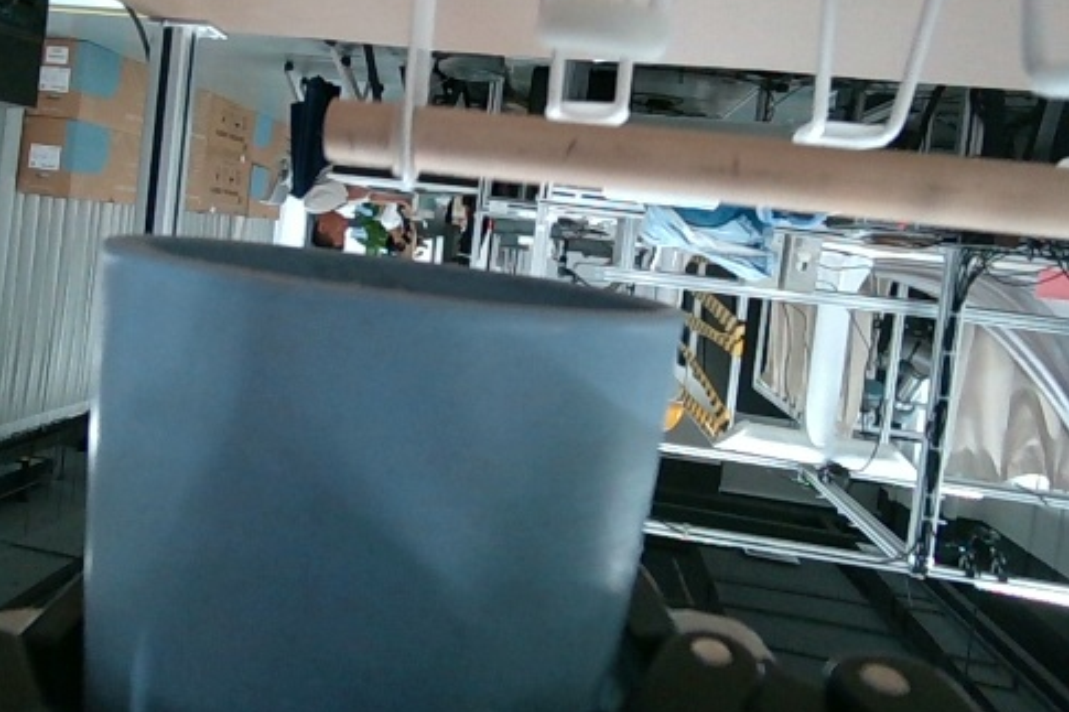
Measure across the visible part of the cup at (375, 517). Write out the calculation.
True span ≈ 7.4 cm
Opposite edges: (86, 502), (643, 532)
Apparent span = √((643 - 86)² + (532 - 502)²) = 558 px
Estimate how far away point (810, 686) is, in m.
0.111
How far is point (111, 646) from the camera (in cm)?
11.2
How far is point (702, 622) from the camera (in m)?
0.118
